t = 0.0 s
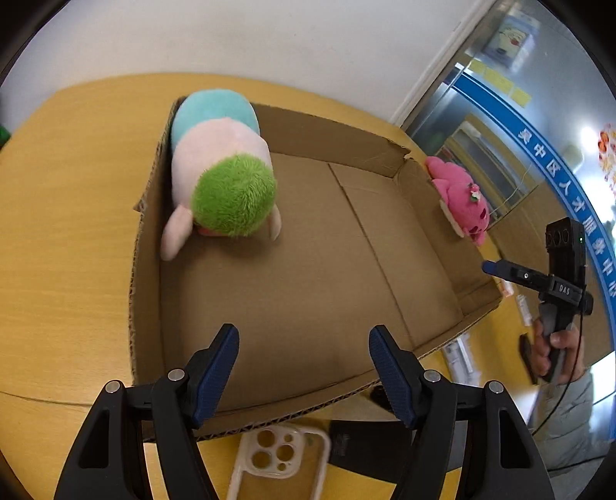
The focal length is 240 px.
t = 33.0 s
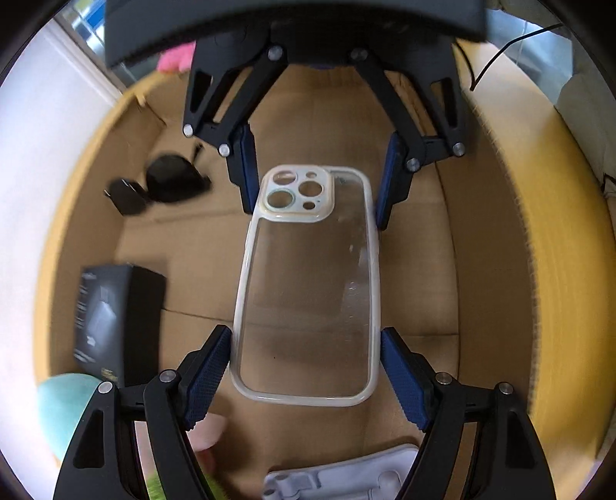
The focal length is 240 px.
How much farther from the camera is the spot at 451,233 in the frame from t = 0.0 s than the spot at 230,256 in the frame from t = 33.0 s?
16.5 centimetres

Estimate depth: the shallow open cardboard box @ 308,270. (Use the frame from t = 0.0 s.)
about 27.0 centimetres

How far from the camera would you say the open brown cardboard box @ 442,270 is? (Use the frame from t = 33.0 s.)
about 14.2 centimetres

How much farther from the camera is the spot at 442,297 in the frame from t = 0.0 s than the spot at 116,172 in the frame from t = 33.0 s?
12.0 centimetres

